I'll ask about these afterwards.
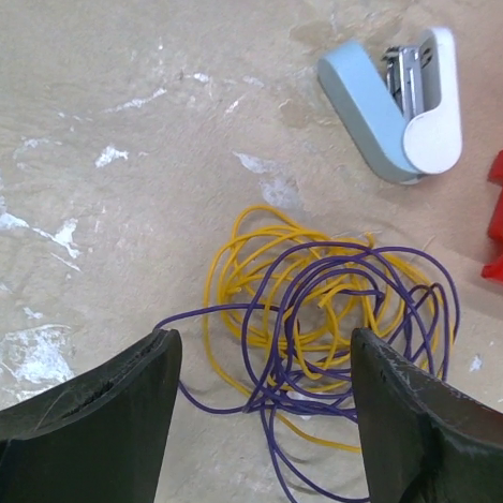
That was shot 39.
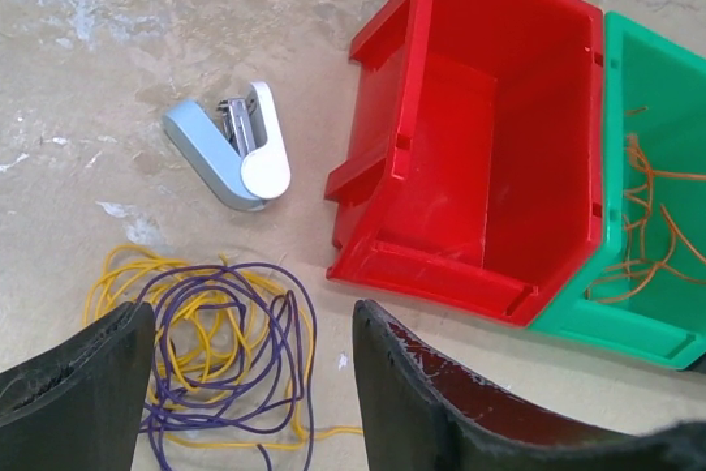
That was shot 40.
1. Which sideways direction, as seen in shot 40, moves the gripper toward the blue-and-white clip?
Left
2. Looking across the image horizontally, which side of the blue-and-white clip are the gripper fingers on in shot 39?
Left
